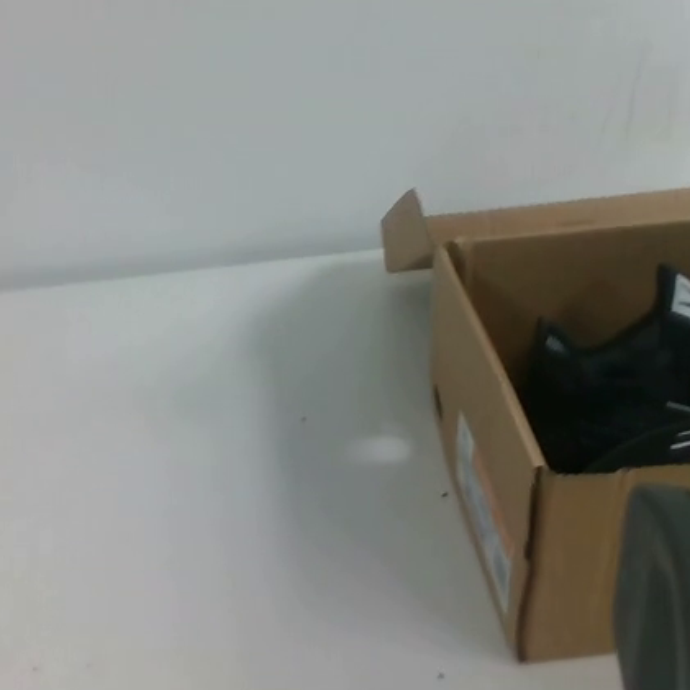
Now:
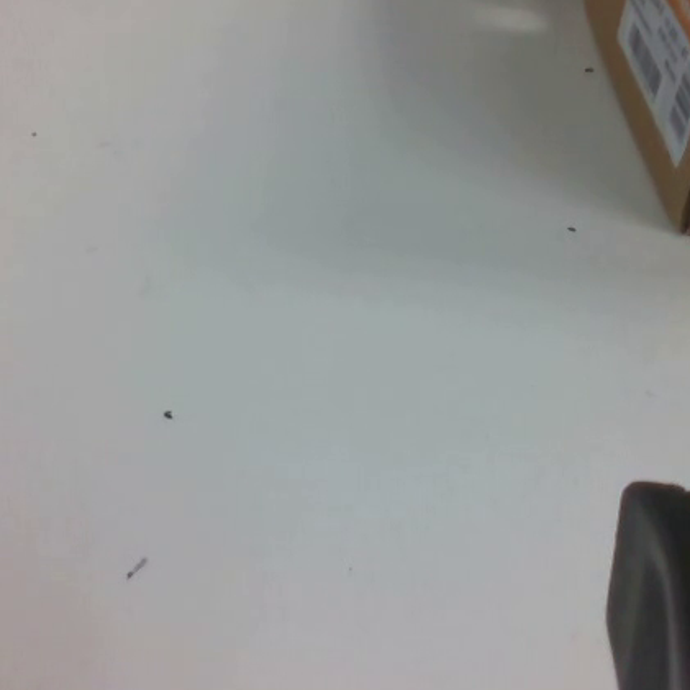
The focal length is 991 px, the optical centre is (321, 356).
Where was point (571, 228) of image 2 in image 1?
[441, 674]
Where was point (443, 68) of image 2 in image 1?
[335, 511]
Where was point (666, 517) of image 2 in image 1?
on the gripper
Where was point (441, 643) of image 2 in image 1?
out of view
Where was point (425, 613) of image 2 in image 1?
out of view
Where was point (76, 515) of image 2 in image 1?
out of view
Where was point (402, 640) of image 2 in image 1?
out of view
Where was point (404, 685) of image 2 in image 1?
out of view
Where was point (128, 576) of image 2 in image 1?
out of view
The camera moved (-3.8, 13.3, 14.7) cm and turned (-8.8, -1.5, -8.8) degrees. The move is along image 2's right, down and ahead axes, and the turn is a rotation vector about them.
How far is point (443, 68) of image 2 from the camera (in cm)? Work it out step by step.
Match in image 1: (335, 511)
Lens distortion: small
With the camera's turn undone = (335, 511) rotated by (8.8, 1.5, 8.8) degrees = (349, 360)
Shift in y = 360 - 68 = 292 px
Pixels from centre = 360 - 356 = 4 px
Depth = (focal length · move down - pixels from centre · move ahead) / shift = (991 · 13.3 - 4 · 14.7) / 292 = (13180.3 - 58.8) / 292 = 13121.5 / 292 = 44.9 cm
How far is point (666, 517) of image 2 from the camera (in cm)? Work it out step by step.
Match in image 1: it moves with the camera, so can't triangulate
Depth ≈ 10.0 cm
